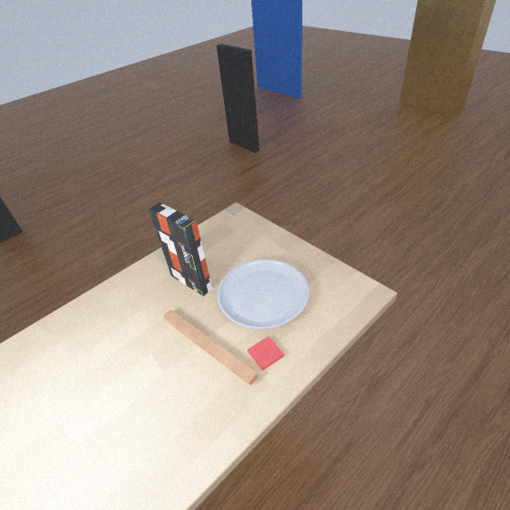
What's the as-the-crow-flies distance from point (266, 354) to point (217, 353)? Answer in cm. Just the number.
10
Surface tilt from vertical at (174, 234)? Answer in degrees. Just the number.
0
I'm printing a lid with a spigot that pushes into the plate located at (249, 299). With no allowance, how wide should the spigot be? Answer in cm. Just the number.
21
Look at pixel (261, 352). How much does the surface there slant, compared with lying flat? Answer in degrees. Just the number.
0
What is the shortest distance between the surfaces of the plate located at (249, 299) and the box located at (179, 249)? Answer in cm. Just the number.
2
